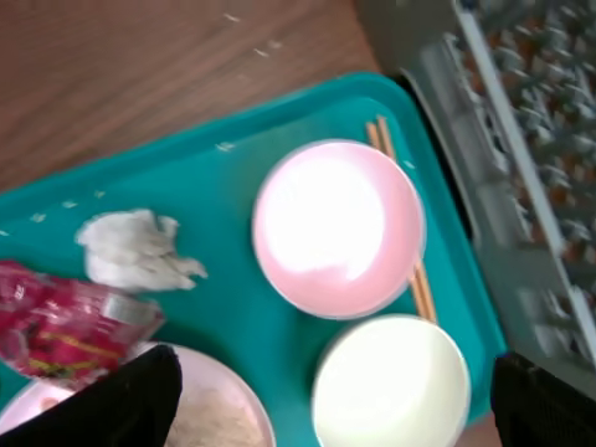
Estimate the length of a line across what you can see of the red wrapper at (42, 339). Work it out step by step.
True size: about 6.0 cm
Endpoints: (33, 376), (59, 278)
Size in the image = sqrt((59 - 33)^2 + (376 - 278)^2) = 101 px
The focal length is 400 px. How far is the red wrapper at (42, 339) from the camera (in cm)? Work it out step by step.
Distance = focal length * true size / size in the image = 400 * 6.0 / 101 = 23.8 cm
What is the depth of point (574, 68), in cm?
36.5
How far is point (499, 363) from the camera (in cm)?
9.3
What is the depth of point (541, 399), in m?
0.073
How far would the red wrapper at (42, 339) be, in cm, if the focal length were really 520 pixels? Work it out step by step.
Distance = focal length * true size / size in the image = 520 * 6.0 / 101 = 30.9 cm
